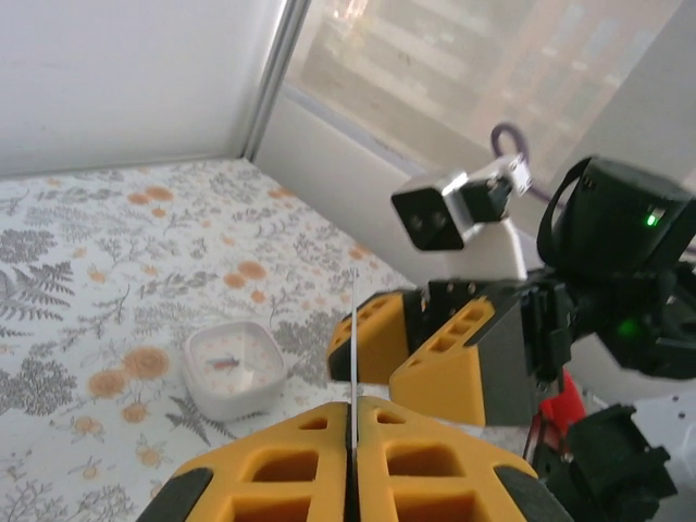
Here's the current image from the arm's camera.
Prompt: Which has more distance from the camera: point (549,388) or point (125,53)?
Response: point (125,53)

Prompt: Let me check the distance from point (182,125) to point (194,157).
Response: about 7.1 cm

Prompt: From this vantage point, how far off is point (182,125)?
Response: about 80.3 cm

Prompt: Point (464,348) or point (194,157), which one's closer?
Response: point (464,348)

